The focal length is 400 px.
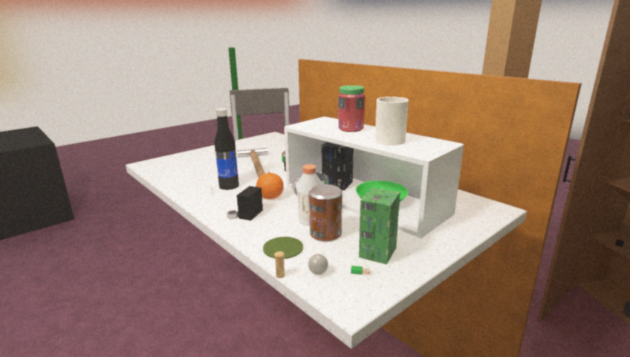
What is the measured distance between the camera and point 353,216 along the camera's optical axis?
984mm

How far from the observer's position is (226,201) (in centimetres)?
107.6

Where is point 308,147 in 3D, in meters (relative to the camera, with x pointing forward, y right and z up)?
(1.178, -0.019, 0.092)

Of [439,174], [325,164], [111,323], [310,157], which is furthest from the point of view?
[111,323]

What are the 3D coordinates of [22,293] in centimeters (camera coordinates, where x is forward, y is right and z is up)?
(204.6, -151.4, -59.4)

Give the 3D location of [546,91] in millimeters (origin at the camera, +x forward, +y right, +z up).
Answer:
(1036, 607, 229)

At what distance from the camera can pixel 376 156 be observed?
3.645 ft

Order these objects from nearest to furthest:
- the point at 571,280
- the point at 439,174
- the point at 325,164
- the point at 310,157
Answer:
the point at 439,174 < the point at 325,164 < the point at 310,157 < the point at 571,280

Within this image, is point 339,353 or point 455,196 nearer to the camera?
point 455,196

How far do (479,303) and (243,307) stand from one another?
1.093 metres

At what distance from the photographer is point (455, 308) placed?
4.732ft

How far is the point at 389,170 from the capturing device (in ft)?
3.583

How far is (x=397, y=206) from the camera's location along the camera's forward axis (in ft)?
2.588

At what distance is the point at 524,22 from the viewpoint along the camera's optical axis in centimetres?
197.1

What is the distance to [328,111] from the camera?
168.8cm

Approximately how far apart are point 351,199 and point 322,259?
0.333 m

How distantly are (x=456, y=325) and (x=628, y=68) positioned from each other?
124.6 centimetres

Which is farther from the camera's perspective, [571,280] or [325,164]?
[571,280]

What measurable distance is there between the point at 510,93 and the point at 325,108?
77.8cm

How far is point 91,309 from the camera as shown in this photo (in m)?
1.926

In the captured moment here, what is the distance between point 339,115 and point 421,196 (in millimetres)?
320

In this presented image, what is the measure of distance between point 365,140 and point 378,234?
0.277 m
